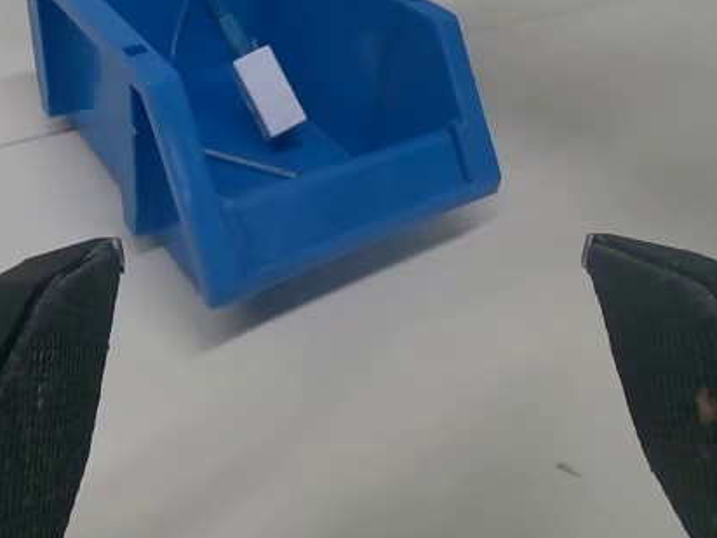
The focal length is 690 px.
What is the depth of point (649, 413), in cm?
8.5
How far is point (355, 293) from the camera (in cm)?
23.4
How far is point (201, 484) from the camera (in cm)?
17.2
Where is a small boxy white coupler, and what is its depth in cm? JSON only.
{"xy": [270, 96], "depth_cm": 27.8}
